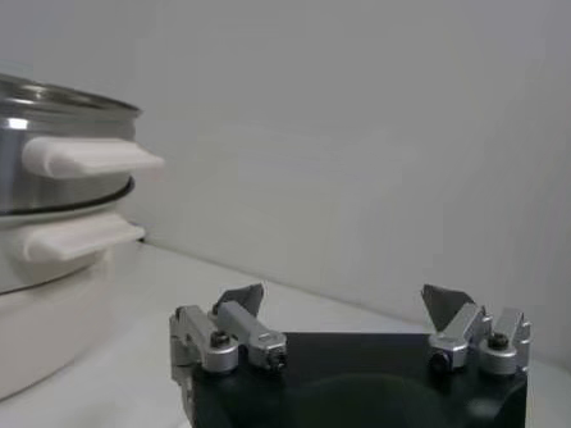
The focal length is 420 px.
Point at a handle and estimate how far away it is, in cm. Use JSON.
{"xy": [59, 158], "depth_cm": 26.0}
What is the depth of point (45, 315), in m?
0.314
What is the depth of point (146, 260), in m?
0.604
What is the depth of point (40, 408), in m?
0.311
